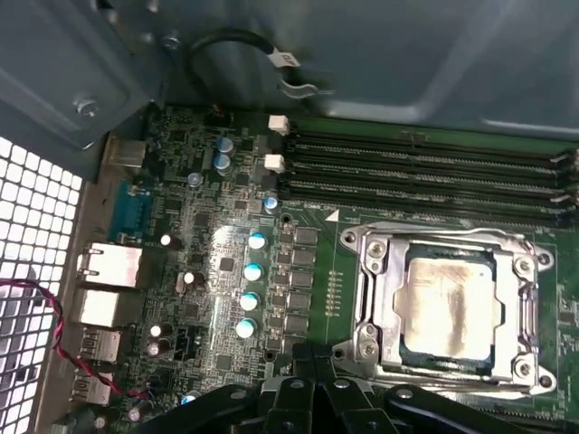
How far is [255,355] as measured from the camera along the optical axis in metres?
0.17

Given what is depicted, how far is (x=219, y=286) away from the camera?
17.6 centimetres

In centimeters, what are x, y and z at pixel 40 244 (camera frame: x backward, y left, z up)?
(-12.9, 9.0, -0.9)

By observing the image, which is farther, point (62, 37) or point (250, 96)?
point (250, 96)

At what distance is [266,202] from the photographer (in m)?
0.17

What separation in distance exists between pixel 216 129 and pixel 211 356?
0.12 m

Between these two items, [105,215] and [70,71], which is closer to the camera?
[70,71]

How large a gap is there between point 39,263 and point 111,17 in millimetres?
89

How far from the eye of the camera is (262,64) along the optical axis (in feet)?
0.51

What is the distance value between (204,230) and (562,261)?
0.577ft

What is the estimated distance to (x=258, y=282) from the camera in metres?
0.17

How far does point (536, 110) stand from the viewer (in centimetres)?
16.3

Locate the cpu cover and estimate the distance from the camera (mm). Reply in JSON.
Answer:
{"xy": [442, 237], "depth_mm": 173}

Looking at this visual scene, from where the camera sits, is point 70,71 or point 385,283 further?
point 385,283

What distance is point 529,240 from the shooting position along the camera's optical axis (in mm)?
171

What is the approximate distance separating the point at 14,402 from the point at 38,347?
19 millimetres

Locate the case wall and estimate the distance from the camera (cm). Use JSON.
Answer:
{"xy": [407, 55], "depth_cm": 14.0}

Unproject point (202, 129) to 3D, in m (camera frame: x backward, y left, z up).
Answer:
(-0.191, 0.045, 0.049)

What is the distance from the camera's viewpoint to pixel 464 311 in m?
0.16
